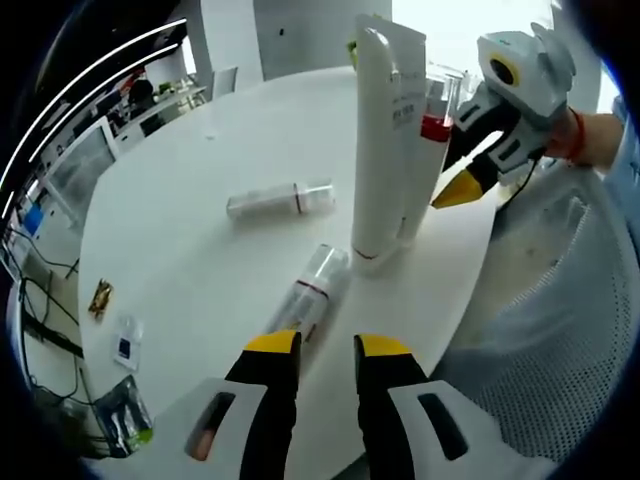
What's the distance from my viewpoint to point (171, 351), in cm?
14.5 centimetres

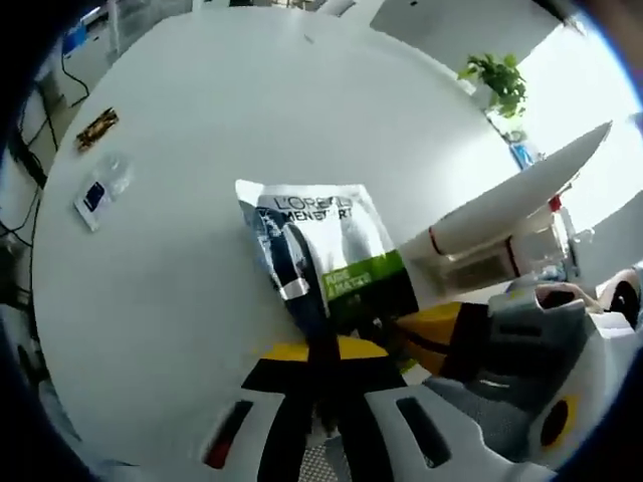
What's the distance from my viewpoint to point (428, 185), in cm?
21.9 centimetres

